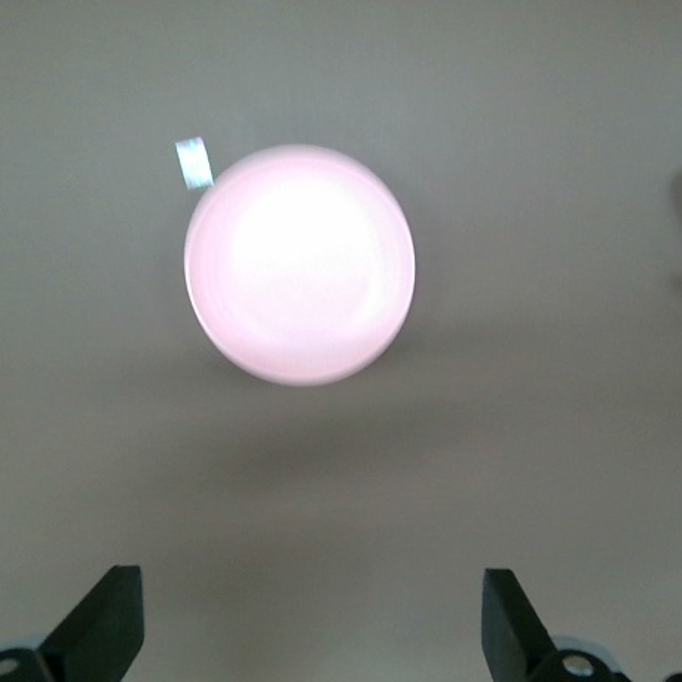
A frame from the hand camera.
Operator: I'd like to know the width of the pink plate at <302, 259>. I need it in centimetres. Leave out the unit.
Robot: 19.7
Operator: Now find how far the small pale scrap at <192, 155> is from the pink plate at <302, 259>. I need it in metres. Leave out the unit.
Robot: 0.128
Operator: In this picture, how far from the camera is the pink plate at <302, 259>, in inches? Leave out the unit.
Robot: 20.0
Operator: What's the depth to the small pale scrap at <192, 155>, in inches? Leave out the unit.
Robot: 19.3
